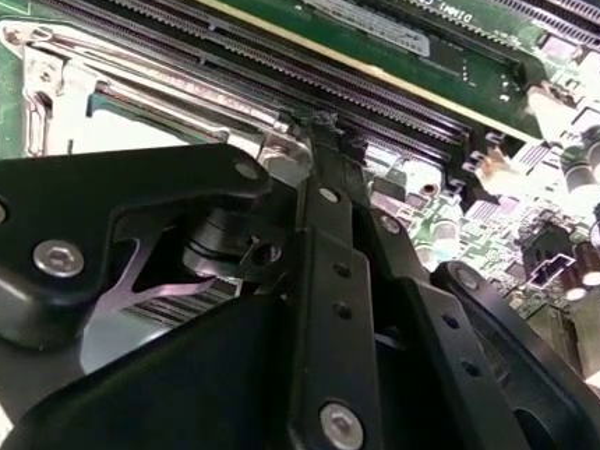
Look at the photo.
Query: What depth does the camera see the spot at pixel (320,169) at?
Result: 13.3 cm.
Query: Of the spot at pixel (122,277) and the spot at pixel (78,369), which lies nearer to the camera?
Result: The spot at pixel (78,369).
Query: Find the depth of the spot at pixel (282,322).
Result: 8.3 cm.
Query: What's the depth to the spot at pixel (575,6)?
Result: 11.0 cm.
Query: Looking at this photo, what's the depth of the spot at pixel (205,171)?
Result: 10.6 cm.
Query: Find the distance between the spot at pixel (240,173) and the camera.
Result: 11.3 cm.
